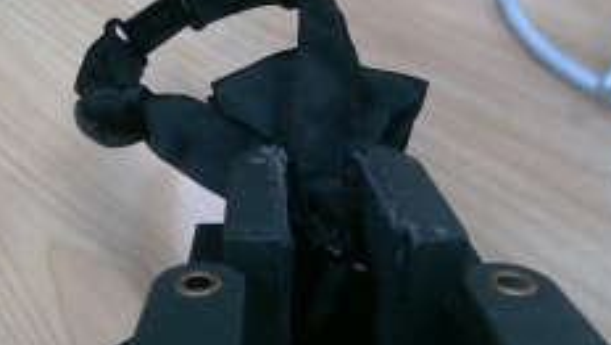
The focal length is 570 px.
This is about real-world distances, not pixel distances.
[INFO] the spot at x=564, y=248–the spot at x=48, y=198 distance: 14.8 centimetres.
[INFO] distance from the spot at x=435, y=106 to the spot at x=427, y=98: 0.4 centimetres.
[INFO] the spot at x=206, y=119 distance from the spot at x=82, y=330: 6.5 centimetres.
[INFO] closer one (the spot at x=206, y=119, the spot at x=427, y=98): The spot at x=206, y=119.
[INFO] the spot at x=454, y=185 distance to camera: 17.0 centimetres.
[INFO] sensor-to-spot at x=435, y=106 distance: 19.0 centimetres.
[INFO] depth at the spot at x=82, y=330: 14.4 centimetres.
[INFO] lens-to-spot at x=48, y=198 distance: 16.8 centimetres.
